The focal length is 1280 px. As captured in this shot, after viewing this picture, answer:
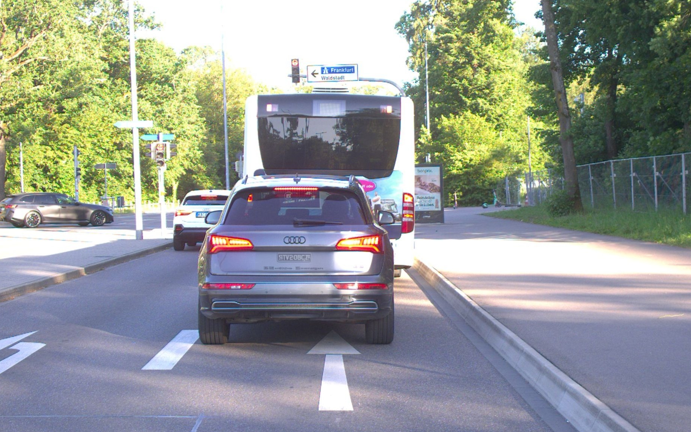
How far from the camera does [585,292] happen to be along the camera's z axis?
52.2 feet

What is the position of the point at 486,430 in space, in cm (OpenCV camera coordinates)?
(90, 136, 822)

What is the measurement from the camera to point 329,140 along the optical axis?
18.6 meters

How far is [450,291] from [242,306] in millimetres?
7320

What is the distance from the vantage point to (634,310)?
13.6m

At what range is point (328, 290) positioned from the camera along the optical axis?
1156 cm

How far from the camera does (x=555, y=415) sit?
8.69m

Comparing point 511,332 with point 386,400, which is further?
point 511,332

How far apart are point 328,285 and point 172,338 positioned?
2.24m

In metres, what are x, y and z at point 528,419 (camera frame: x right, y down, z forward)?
(1.21, 1.34, 8.51)

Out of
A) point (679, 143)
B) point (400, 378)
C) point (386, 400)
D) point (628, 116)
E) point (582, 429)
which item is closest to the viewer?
point (582, 429)

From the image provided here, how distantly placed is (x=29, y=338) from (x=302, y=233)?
10.6ft

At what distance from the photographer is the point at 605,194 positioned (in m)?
50.4

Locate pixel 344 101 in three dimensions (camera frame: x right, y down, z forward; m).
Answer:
(-0.02, -1.65, 18.68)

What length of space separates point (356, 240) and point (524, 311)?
296 cm

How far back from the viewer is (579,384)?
8905 millimetres

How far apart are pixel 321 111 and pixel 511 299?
186 inches

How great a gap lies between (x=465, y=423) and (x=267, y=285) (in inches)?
139

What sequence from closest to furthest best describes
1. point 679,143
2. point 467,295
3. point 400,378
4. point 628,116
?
1. point 400,378
2. point 467,295
3. point 679,143
4. point 628,116

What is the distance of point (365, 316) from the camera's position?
38.1 ft

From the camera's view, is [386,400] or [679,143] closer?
[386,400]

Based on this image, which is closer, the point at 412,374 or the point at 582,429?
the point at 582,429

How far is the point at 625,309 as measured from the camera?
13679 millimetres
